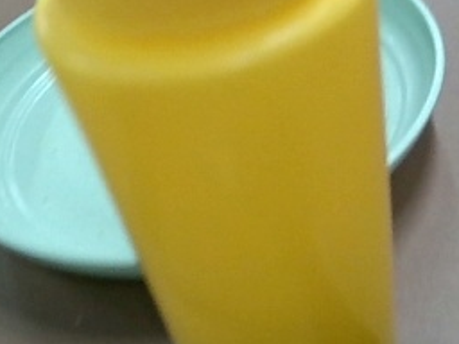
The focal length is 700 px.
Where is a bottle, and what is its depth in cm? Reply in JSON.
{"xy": [207, 11], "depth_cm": 7.5}
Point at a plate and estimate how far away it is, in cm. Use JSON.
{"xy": [17, 169], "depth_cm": 26.4}
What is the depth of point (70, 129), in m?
0.281
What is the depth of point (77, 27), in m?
0.081
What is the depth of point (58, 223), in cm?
23.8
